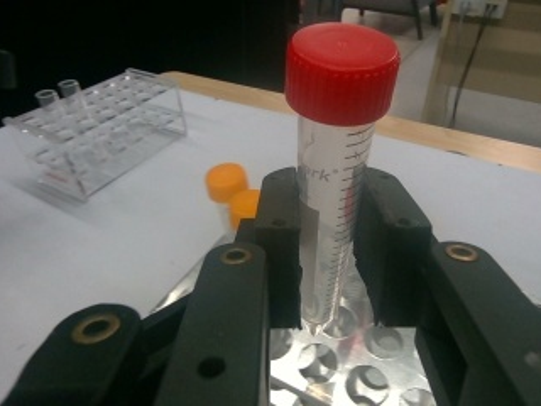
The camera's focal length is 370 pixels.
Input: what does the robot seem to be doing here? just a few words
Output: handling a tube over a rack
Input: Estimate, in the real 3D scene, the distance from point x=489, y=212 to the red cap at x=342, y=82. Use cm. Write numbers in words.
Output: thirty-four centimetres
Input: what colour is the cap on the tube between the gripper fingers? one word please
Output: red
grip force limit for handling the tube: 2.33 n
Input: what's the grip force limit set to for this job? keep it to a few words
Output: 2.33 n
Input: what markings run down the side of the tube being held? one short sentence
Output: it has a scale of short graduation lines printed on it.
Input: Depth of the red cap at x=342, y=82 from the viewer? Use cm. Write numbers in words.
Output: six centimetres
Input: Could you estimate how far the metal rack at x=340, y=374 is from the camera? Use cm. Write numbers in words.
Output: sixteen centimetres
